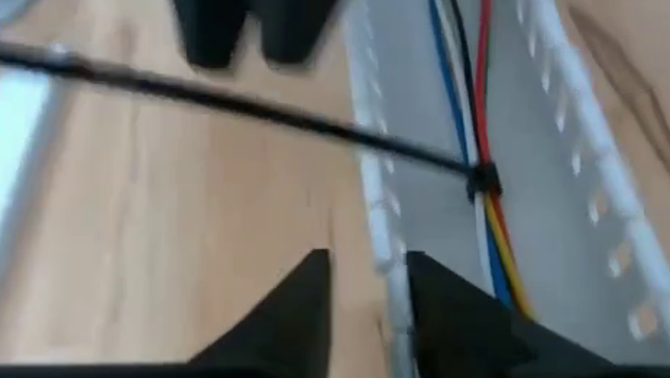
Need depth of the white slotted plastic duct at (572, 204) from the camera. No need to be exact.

5in.

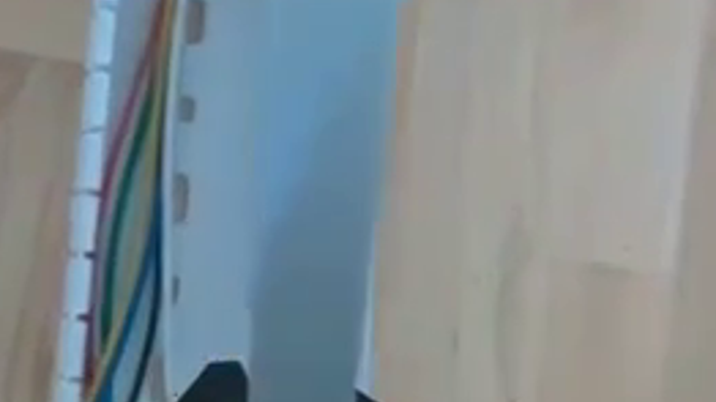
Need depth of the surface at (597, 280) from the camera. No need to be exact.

11in.

